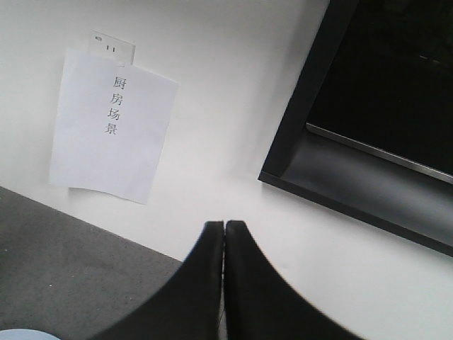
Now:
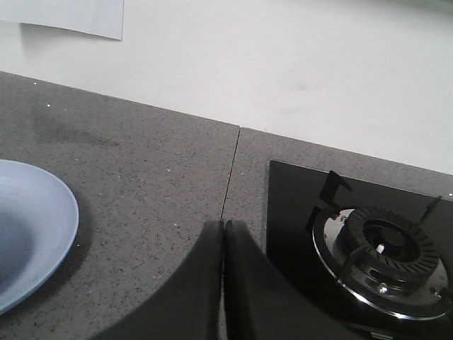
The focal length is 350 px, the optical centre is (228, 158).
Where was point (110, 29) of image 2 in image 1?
[138, 196]
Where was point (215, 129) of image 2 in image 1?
hidden
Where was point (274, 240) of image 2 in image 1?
out of view
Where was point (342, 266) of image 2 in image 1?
out of view
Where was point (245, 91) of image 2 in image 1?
hidden
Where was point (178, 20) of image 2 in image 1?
[191, 199]
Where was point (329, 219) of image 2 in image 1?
out of view
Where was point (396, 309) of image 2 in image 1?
out of view
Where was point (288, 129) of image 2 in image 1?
hidden
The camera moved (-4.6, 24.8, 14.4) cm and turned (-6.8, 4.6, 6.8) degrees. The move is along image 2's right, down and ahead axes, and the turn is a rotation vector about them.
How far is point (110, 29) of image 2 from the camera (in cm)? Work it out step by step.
Same point in image 1: (138, 196)
Lens distortion: small
Corrected for the turn = (138, 196) rotated by (6.8, -4.6, -6.8) degrees = (111, 167)
Disparity in y = 167 - 29 = 138 px
Pixels from centre = 167 - 158 = 9 px
Depth = (focal length * move down - pixels from centre * move ahead) / disparity = (350 * 24.8 - 9 * 14.4) / 138 = (8680 - 129.6) / 138 = 8550.4 / 138 = 62.0 cm
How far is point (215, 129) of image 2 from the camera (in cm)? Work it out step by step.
Same point in image 1: hidden, so can't triangulate
Estimated depth ~ 65.3 cm
